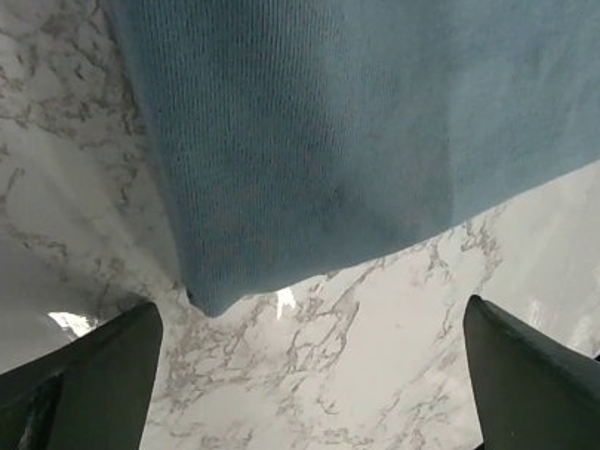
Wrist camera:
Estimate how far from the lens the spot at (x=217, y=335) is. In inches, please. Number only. 6.8
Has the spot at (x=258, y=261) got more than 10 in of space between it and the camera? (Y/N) N
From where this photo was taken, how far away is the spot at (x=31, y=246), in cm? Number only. 12.1
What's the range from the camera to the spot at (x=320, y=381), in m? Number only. 0.224
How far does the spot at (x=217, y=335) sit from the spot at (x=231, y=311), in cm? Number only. 0.9
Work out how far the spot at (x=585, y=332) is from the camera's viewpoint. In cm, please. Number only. 38.6
